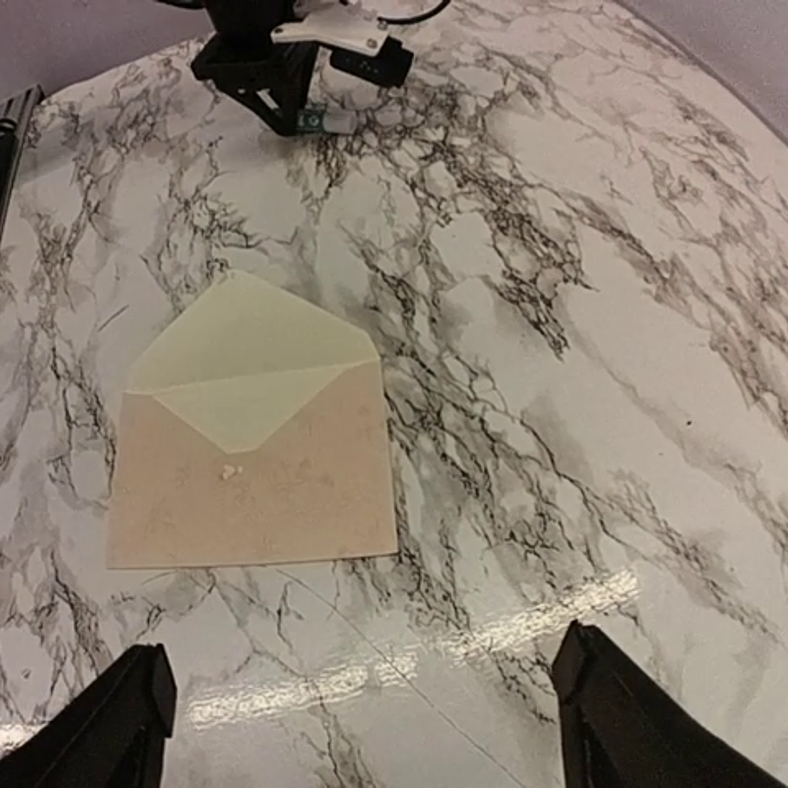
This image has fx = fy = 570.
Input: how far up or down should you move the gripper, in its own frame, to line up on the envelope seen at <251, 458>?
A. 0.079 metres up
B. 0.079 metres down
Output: B.
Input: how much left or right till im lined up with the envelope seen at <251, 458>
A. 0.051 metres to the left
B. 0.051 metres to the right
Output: A.
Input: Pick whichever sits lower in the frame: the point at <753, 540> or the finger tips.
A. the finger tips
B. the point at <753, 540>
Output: A.
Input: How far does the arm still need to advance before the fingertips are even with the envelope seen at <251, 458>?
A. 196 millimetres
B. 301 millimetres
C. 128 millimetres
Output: A.
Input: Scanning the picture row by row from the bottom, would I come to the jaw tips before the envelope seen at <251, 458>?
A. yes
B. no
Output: A.
